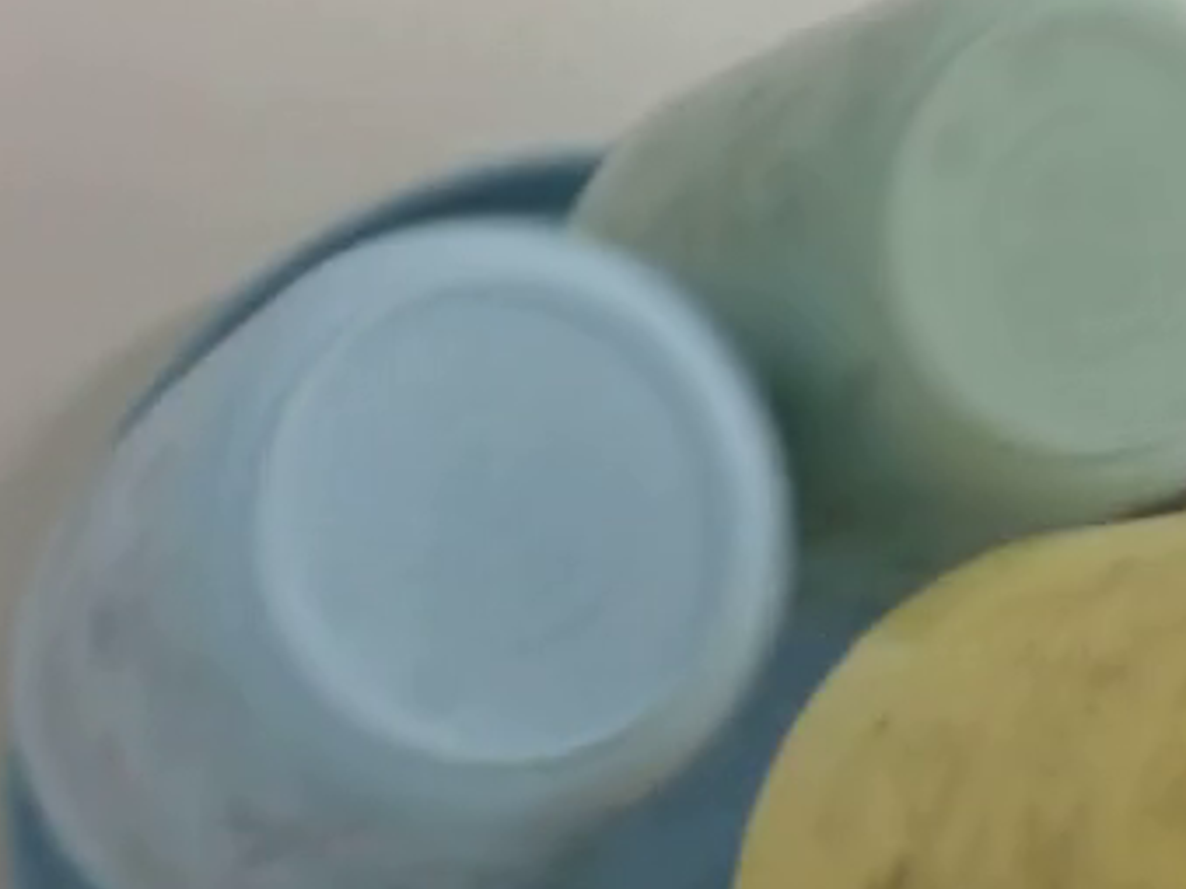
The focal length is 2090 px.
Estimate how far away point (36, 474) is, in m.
0.32
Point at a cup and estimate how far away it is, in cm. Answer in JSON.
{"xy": [400, 596], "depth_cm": 18.5}
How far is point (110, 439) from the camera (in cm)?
32.2
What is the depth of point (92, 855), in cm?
24.6
